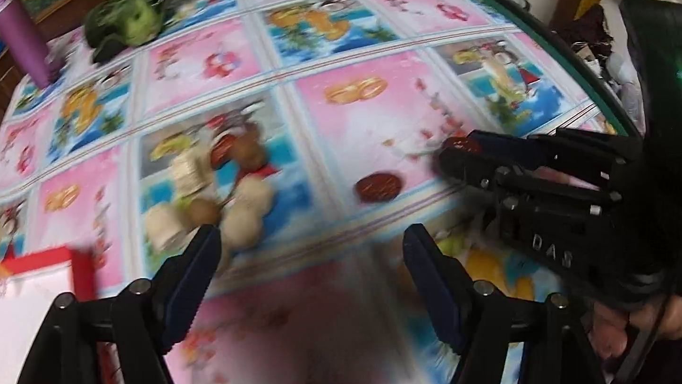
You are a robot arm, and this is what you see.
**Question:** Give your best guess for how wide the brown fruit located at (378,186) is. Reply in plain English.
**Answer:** Width-wise, the brown fruit located at (378,186) comes in at 19 mm.

